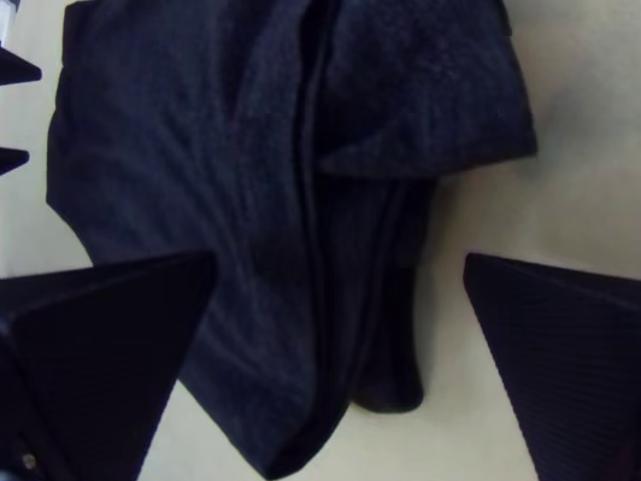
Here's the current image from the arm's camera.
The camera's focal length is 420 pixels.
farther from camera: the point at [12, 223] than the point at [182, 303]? yes
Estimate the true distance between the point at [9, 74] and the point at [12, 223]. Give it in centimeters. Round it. 35 centimetres
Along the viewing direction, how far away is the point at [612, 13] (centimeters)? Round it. 9 centimetres
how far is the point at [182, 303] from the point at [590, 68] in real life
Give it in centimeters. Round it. 14 centimetres
